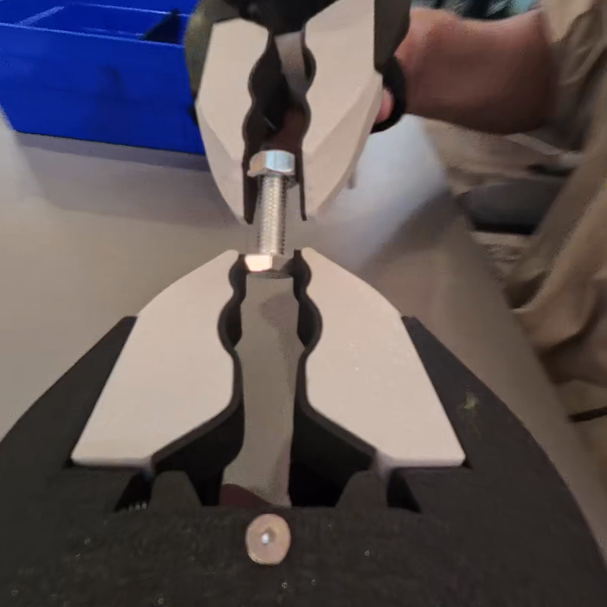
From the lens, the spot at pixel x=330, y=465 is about 7.4 centimetres away.
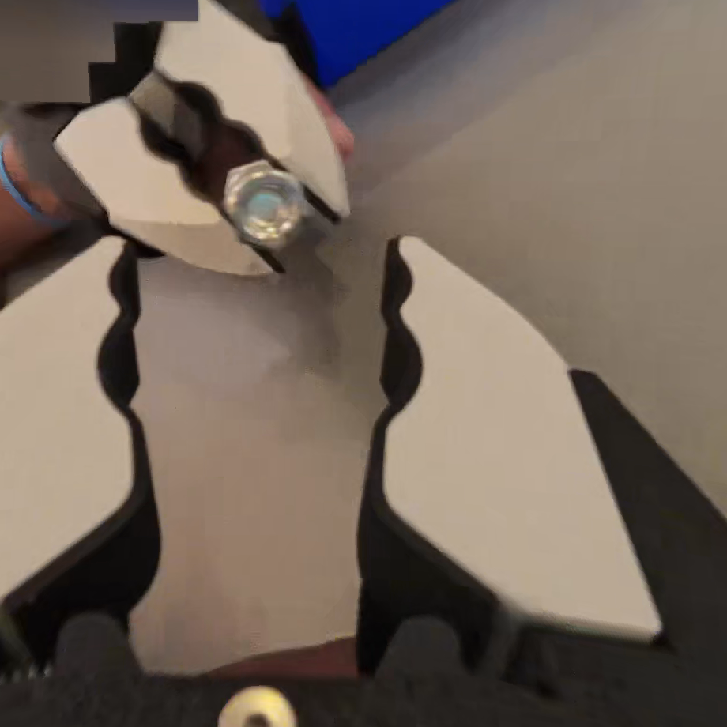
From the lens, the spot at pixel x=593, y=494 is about 8.0 centimetres away.
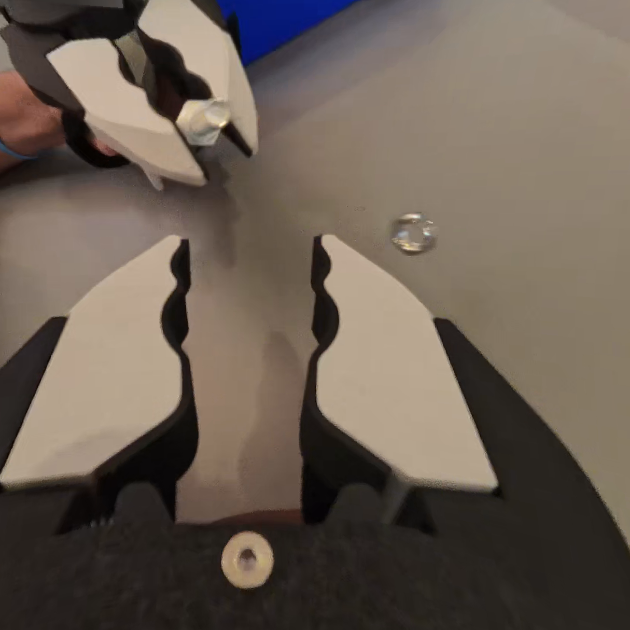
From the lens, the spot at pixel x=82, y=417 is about 6.7 centimetres away.
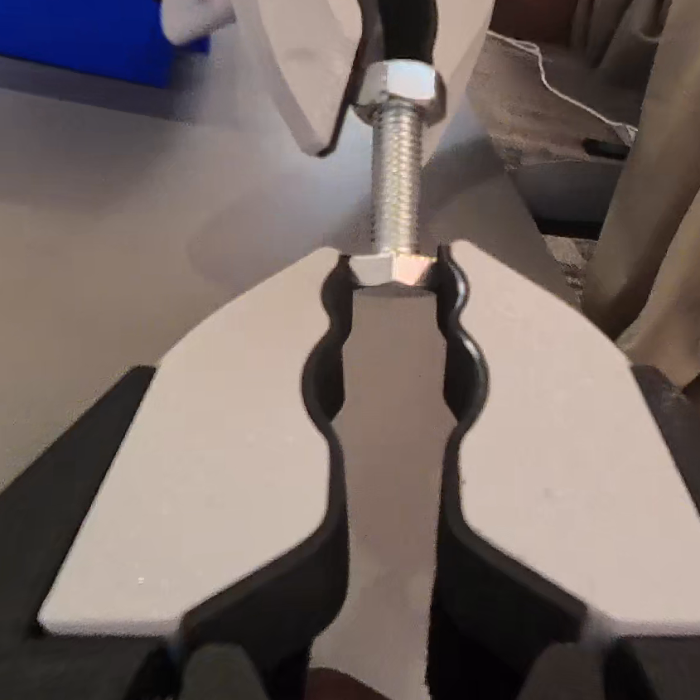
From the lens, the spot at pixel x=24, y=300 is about 24.0 centimetres away.
